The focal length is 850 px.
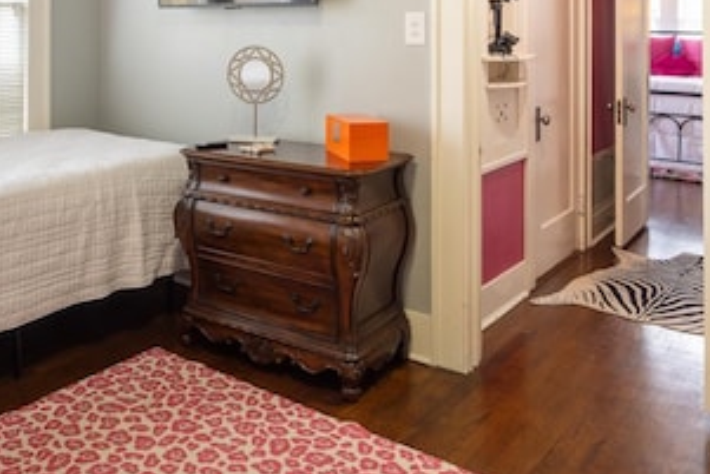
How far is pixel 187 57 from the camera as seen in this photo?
3994 mm

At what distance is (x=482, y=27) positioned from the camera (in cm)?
343

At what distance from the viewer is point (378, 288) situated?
328cm

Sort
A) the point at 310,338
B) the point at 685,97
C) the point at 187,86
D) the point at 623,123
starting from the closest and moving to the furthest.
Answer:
the point at 310,338, the point at 187,86, the point at 623,123, the point at 685,97

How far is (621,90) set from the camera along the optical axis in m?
5.43

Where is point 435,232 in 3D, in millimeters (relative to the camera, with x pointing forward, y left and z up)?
(3365, -298, 19)

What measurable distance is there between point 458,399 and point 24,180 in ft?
5.76

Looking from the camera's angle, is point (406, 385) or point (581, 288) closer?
point (406, 385)

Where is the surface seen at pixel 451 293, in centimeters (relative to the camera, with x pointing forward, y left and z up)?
(336, -36, -22)

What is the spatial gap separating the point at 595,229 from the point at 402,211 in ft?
8.31

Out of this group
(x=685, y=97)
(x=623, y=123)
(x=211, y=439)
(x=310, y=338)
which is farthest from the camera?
(x=685, y=97)

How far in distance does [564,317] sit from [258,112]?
171 cm

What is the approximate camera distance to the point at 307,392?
3.12 meters

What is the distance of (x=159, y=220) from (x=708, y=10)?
6.91 feet

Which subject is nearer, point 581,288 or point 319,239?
point 319,239

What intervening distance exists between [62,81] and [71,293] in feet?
4.99

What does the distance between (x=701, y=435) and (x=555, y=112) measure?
7.76 ft

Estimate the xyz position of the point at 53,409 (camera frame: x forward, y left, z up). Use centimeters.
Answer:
(281, 103, -59)

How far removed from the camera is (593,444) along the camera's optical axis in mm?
2838

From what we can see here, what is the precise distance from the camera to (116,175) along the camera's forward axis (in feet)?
10.8

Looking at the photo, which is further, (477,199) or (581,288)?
(581,288)

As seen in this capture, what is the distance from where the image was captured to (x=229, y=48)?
3847 millimetres

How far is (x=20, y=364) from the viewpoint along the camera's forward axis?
3.10 metres
